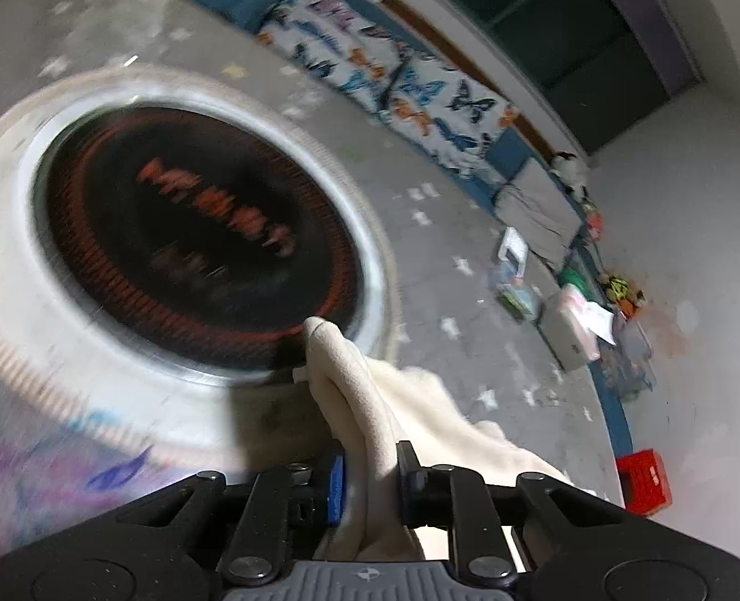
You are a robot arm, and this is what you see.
**Question:** Does the red crate located at (644, 478) appear deeper in the image than the cream garment located at (368, 404)? (Y/N)
**Answer:** Y

**Question:** Depth estimate for the round black cooktop located at (191, 233), please.
**Answer:** 0.218 m or so.

**Question:** How much distance separates the camera from point (609, 126)?
**Answer:** Depth: 2.669 m.

**Question:** how far between the round black cooktop located at (191, 233) and the cream garment located at (368, 404)
**Answer:** Estimated: 0.146 m.

**Question:** Check whether the distance from the camera to point (143, 578) is below 0.032 m. (Y/N)
**Answer:** N

